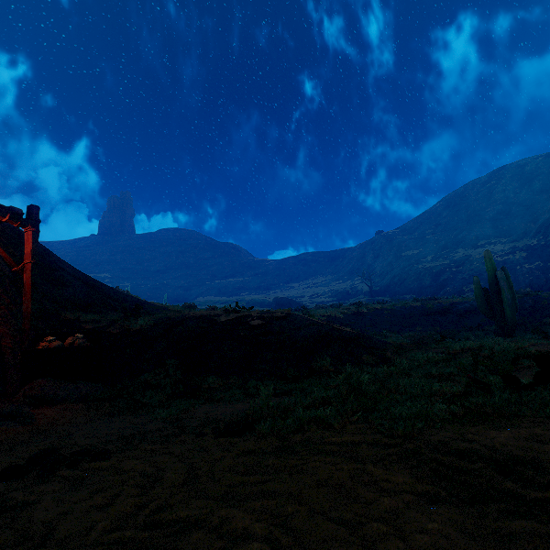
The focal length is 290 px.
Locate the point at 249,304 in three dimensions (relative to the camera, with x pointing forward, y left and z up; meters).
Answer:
(61.55, 5.27, -6.28)

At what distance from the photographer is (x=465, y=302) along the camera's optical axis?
21801 mm

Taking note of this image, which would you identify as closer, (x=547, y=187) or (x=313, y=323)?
(x=313, y=323)

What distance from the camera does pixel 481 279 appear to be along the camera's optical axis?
137 feet

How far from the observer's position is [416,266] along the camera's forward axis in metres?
57.9

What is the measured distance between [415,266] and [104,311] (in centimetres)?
5822

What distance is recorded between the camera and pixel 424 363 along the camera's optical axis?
7845mm

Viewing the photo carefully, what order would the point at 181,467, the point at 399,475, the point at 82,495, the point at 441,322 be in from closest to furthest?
the point at 399,475 < the point at 82,495 < the point at 181,467 < the point at 441,322

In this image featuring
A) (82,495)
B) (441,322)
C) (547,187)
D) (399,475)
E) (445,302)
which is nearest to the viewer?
(399,475)

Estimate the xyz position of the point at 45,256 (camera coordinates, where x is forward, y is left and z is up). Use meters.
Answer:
(11.45, 8.98, 0.73)

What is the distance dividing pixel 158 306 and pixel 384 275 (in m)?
60.1

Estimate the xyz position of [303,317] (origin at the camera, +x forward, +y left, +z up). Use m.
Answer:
(9.95, -0.98, -1.45)

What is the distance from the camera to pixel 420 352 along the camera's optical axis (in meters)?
8.63

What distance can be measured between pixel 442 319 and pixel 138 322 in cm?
1923

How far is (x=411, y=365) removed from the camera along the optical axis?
755 cm

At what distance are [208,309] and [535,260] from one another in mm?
46553

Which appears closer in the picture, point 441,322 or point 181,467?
point 181,467

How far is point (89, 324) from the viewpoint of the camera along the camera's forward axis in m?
9.38

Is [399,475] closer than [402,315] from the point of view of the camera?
Yes

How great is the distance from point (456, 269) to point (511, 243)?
12.4 meters

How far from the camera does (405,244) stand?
7386cm

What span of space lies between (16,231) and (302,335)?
11.6m

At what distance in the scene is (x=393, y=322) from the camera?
66.0ft
